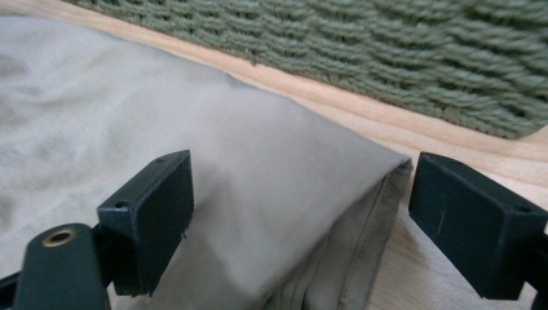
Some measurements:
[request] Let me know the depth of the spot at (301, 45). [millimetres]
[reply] Around 138 millimetres
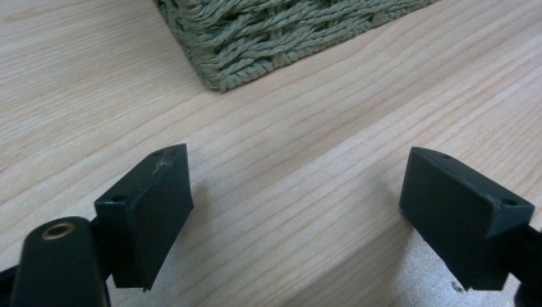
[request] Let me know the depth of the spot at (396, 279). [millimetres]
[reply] Around 90 millimetres
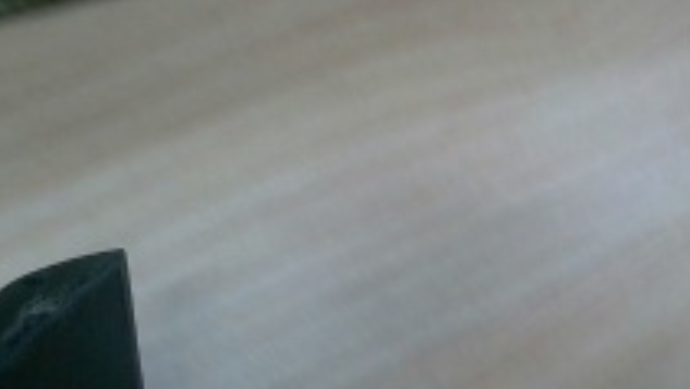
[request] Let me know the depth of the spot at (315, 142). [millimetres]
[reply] Around 138 millimetres
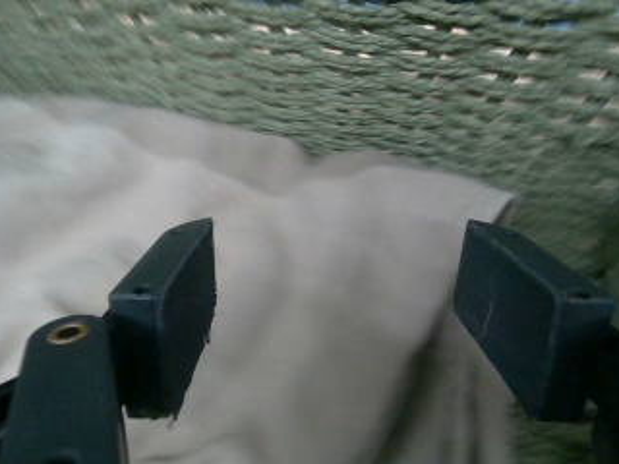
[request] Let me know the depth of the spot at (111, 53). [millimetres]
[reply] Around 171 millimetres
